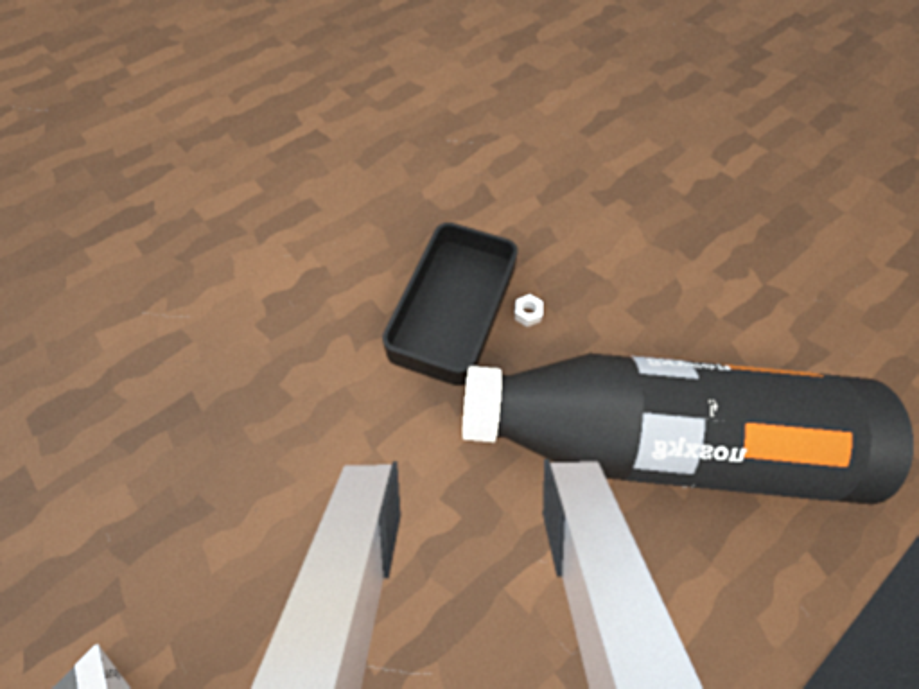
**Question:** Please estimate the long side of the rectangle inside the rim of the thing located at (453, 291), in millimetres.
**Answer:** 76

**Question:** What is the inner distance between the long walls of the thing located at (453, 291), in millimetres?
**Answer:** 41

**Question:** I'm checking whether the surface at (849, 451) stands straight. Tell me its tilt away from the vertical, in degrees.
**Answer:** 58

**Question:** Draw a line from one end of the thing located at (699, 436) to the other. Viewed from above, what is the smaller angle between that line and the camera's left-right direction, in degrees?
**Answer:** 6

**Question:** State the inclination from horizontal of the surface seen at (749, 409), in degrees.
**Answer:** 6

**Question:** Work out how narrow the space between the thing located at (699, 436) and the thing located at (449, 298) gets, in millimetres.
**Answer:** 6

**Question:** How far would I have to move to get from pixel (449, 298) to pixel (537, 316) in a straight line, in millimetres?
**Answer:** 46

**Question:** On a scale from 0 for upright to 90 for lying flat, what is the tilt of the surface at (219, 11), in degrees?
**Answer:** 90

